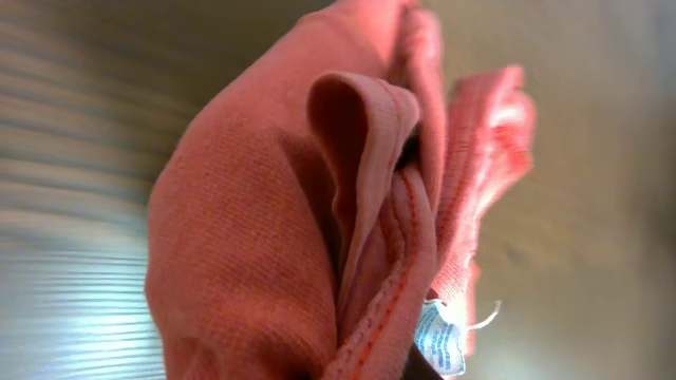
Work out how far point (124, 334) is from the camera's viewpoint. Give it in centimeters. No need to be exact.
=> Approximately 17 centimeters.
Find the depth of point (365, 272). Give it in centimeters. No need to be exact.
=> 9 centimeters.
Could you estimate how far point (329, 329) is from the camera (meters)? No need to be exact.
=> Somewhere near 0.08 meters.
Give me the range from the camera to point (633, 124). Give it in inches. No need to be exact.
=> 14 inches.
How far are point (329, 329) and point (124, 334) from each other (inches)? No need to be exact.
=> About 5 inches apart.
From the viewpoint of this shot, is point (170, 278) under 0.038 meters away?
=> no
